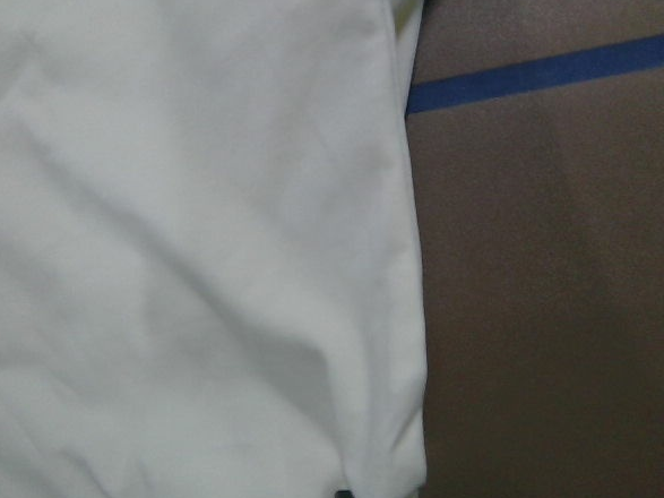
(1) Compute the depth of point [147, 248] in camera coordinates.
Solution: 20.0 centimetres.
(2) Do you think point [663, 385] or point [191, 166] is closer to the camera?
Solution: Point [663, 385].
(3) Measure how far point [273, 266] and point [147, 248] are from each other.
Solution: 5.1 centimetres.
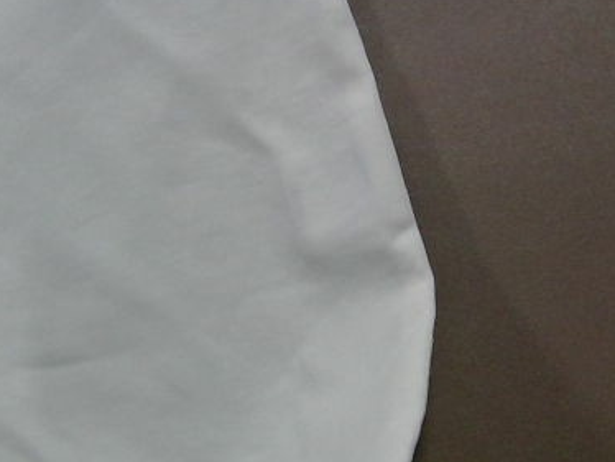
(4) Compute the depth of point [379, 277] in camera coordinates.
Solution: 21.5 centimetres.
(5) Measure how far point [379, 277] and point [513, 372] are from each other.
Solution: 4.5 centimetres.
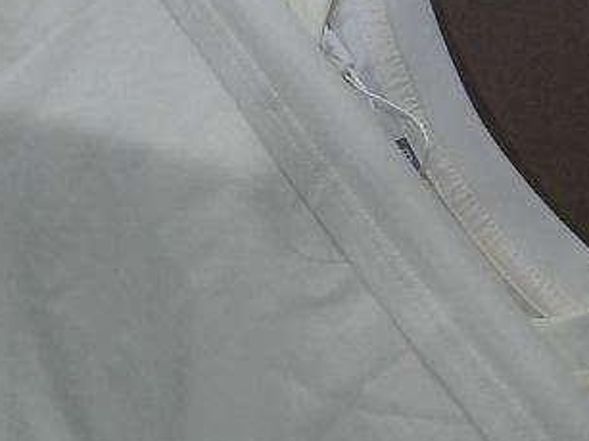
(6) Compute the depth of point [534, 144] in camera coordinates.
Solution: 30.0 centimetres.
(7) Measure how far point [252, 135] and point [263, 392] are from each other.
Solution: 10.0 centimetres.
